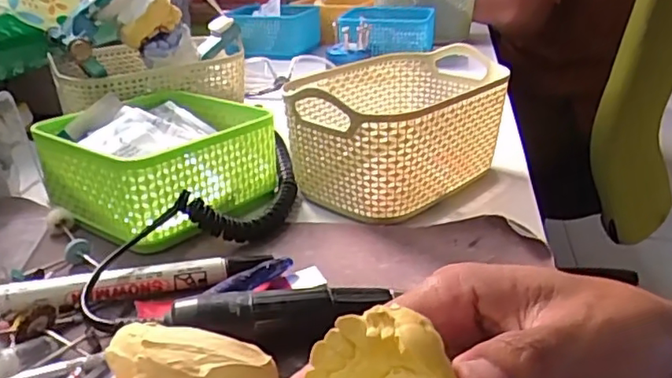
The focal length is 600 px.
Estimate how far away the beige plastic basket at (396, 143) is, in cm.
46.2
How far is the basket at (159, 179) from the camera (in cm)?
43.7
